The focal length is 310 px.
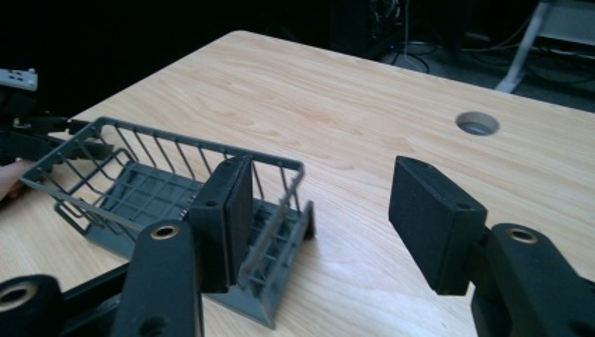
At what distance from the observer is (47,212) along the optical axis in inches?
14.24

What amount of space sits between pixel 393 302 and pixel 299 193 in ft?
0.472

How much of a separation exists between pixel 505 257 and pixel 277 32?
1.657 metres

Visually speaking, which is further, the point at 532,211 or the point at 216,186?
the point at 532,211

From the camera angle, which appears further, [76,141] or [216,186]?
[76,141]

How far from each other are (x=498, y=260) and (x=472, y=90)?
43.6cm

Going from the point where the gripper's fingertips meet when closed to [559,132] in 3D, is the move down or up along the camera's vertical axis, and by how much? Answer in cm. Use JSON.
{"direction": "up", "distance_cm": 4.8}

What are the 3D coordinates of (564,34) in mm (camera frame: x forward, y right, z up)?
(1225, 1081, 540)

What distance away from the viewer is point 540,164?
0.322 m

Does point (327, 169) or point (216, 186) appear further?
point (327, 169)

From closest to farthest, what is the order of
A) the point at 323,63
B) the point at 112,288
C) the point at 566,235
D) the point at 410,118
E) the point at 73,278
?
the point at 112,288 → the point at 566,235 → the point at 73,278 → the point at 410,118 → the point at 323,63

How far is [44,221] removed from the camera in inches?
13.89

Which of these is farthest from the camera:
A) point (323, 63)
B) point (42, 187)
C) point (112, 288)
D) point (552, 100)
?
point (552, 100)

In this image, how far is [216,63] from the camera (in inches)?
23.12

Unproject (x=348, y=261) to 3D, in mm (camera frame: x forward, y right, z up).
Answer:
(275, 47, -85)

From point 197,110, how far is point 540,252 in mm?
483

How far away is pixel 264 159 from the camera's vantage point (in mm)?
239

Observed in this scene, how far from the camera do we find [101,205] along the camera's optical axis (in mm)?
321

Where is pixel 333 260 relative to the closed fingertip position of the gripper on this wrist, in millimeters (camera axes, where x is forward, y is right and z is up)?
(165, 24, -77)

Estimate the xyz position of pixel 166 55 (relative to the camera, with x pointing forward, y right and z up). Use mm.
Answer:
(1077, -463, 400)

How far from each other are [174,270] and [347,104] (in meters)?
0.411

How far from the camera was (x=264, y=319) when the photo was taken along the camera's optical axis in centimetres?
23.8

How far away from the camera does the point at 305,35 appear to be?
1583 millimetres

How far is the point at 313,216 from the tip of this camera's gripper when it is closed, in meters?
0.165

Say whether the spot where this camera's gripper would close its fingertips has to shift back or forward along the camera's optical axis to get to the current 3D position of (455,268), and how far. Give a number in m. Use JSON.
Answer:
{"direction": "back", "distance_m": 0.036}

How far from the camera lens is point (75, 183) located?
400 mm

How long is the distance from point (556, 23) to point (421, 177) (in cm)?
162.2
